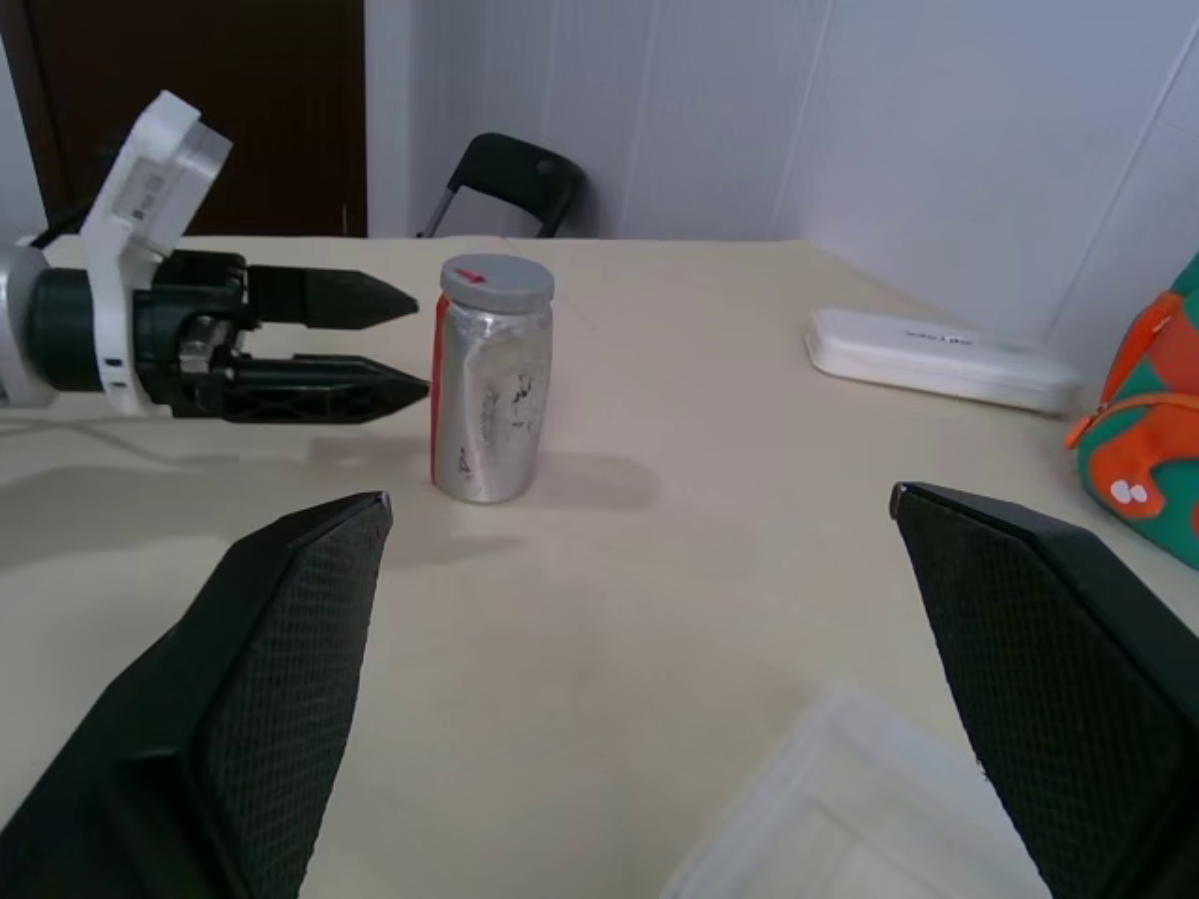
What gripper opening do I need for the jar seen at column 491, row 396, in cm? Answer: roughly 4.9 cm
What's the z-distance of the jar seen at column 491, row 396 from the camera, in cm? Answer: Depth: 31.2 cm.
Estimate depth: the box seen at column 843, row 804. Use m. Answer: It's 0.233 m away.
